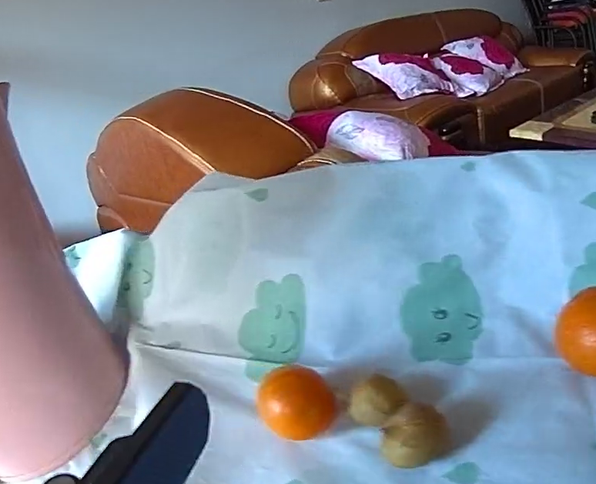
Compute the depth of the spot at pixel (x=182, y=258) in camera coordinates. Roughly is fine. -> 31cm
How far away does the spot at pixel (x=584, y=37) sit from the point where this was shot? Roughly is fine. -> 307cm
The spot at pixel (x=153, y=92) vs the spot at pixel (x=205, y=474): is the first one farther from the camera? -> yes
